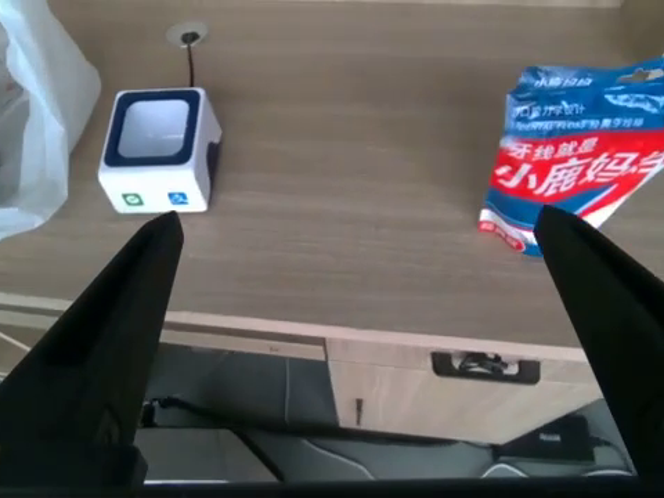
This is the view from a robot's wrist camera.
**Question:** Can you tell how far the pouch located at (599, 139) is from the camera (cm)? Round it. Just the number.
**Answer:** 32

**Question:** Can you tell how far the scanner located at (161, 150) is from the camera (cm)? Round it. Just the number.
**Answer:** 43

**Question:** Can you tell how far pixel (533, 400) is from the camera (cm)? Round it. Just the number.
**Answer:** 60

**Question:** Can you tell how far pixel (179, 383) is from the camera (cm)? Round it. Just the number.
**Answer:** 107

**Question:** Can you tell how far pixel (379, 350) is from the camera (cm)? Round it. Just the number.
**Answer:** 48

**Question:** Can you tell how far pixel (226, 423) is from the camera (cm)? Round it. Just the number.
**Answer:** 102

